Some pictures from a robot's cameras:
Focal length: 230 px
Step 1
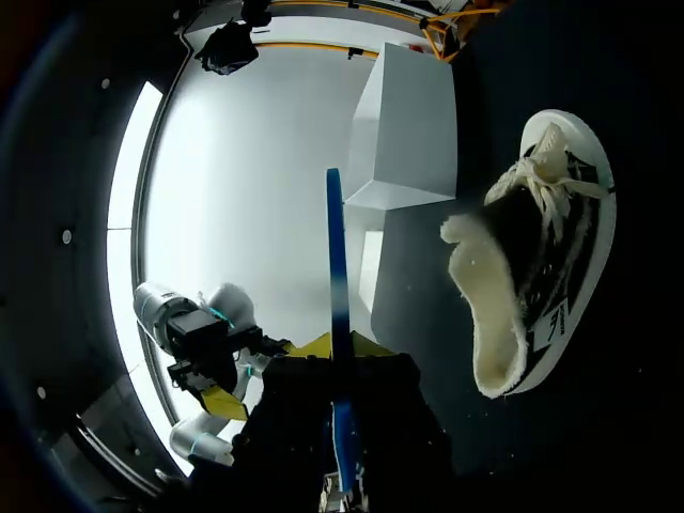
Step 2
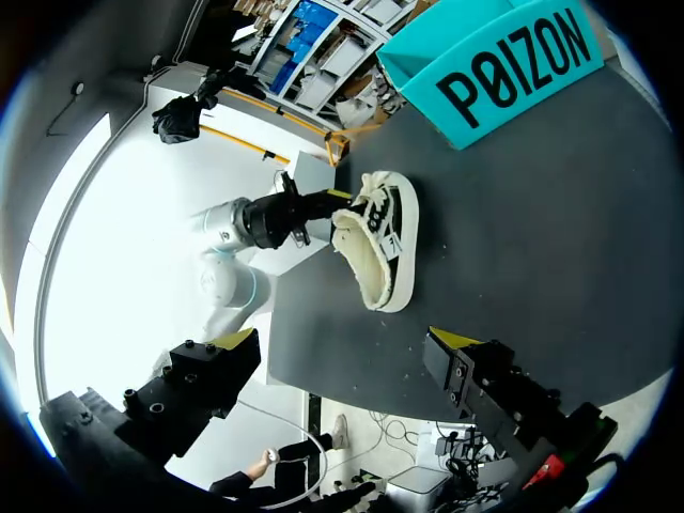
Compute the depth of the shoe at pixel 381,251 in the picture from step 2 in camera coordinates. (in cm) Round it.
32 cm, roughly.
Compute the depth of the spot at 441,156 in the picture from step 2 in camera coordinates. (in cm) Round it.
Roughly 35 cm.
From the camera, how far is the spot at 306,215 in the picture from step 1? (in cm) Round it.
About 148 cm.
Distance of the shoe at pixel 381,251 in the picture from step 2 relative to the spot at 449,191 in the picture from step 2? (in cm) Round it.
Roughly 15 cm.
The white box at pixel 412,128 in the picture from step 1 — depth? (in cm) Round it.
Approximately 30 cm.
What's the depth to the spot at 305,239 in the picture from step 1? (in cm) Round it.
151 cm.
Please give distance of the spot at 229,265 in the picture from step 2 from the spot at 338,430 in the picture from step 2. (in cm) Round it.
My estimate is 150 cm.
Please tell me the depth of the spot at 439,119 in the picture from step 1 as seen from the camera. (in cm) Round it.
Its depth is about 30 cm.
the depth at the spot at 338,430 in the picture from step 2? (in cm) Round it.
Its depth is about 123 cm.
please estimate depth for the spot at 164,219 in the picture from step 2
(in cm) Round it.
Estimated at 131 cm.
